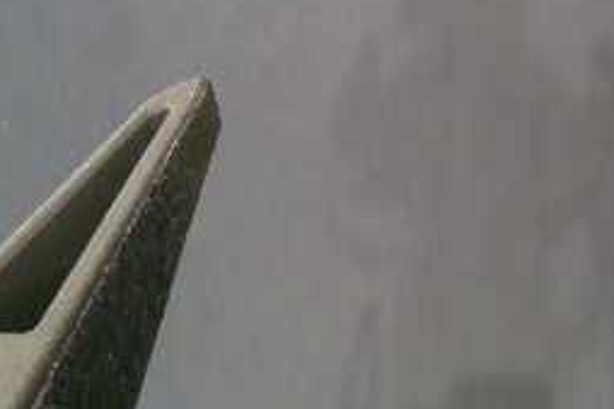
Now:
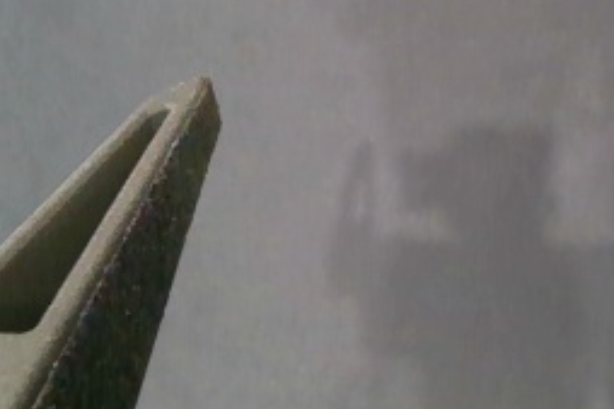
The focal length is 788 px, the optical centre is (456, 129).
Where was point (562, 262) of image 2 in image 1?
[549, 272]
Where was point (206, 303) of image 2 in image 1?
[216, 313]
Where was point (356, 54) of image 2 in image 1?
[367, 89]
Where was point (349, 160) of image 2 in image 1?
[356, 180]
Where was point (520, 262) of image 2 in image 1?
[511, 273]
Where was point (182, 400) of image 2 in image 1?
out of view
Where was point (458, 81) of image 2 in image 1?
[455, 111]
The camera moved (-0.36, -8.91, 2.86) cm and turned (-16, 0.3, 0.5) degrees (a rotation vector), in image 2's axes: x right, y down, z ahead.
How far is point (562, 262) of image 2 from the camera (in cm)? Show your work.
In image 1: (549, 272)
Lens distortion: small
With the camera's turn undone = (549, 272) rotated by (16, -0.3, -0.5) degrees = (544, 49)
Disparity in y = 49 − 262 = -213 px
Pixels from centre = 49 − 129 = -80 px
Depth = (focal length × move down − pixels from centre × move ahead) ÷ disparity = (788 × (-8.91) − (-80) × 2.86) ÷ (-213) = (-7021.08 − (-228.8)) ÷ (-213) = -6792.28 ÷ (-213) = 31.9 cm
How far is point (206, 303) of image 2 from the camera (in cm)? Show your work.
In image 1: (216, 313)
Lens distortion: small
With the camera's turn undone = (216, 313) rotated by (16, -0.3, -0.5) degrees = (218, 92)
Disparity in y = 92 − 303 = -211 px
Pixels from centre = 92 − 129 = -37 px
Depth = (focal length × move down − pixels from centre × move ahead) ÷ disparity = (788 × (-8.91) − (-37) × 2.86) ÷ (-211) = (-7021.08 − (-105.82)) ÷ (-211) = -6915.26 ÷ (-211) = 32.8 cm
